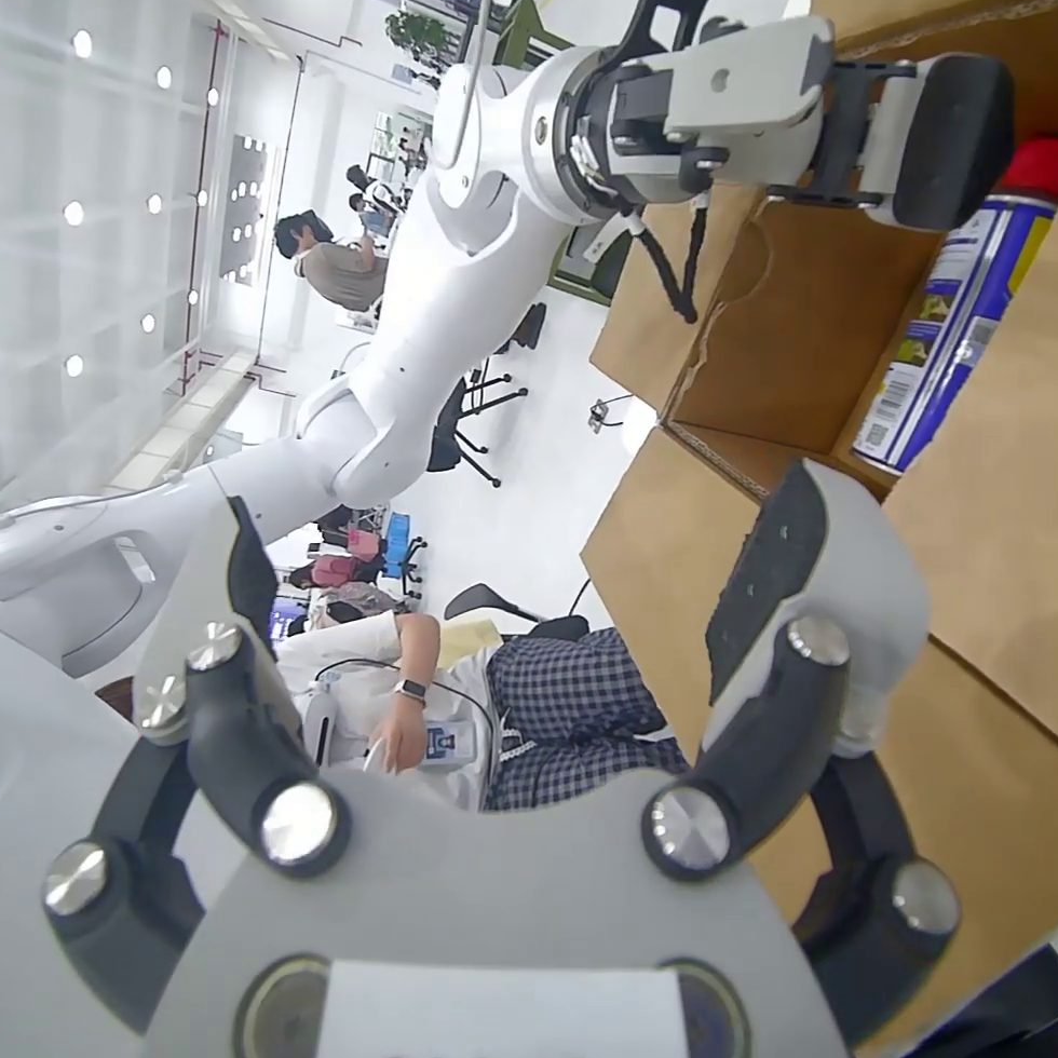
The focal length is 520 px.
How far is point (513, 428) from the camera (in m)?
3.093
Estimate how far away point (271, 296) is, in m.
5.795
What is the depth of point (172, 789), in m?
0.073
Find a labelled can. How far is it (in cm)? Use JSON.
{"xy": [984, 259], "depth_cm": 24.7}
